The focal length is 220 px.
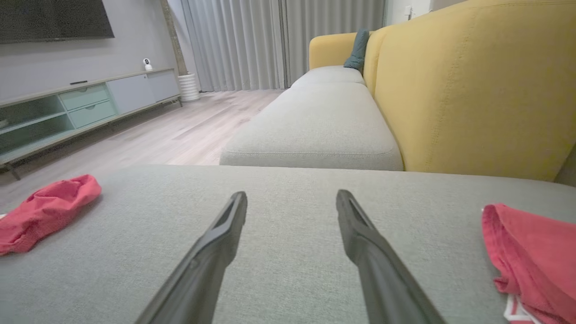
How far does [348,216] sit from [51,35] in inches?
115.88

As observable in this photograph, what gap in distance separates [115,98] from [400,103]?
254.2 centimetres

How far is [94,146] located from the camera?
1914 millimetres

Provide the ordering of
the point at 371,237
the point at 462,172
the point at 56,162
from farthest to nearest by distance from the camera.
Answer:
the point at 56,162 > the point at 462,172 > the point at 371,237

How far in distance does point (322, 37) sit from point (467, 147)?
102.33 inches

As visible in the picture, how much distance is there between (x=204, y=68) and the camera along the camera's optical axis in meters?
3.800

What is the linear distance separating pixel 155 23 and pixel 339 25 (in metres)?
2.545

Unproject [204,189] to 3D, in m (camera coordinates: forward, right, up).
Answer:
(0.424, -0.160, -0.018)

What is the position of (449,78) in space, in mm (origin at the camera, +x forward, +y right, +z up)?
(440, 328, 209)

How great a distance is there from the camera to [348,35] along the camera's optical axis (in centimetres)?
238.4

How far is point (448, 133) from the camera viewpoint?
0.480 meters

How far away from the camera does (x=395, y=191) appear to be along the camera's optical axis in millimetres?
364

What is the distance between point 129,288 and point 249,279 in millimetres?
144

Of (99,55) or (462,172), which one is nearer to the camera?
(462,172)

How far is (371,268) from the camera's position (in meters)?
0.071

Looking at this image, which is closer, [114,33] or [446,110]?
[446,110]

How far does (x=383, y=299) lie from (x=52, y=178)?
7.013ft

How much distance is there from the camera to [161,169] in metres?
0.544

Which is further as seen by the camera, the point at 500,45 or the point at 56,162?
the point at 56,162

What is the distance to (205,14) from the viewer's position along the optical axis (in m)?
3.367

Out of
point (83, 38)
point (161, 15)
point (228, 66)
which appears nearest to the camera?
point (83, 38)

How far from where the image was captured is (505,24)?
0.367m

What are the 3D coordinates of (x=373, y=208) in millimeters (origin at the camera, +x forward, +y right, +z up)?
(328, 126, -41)
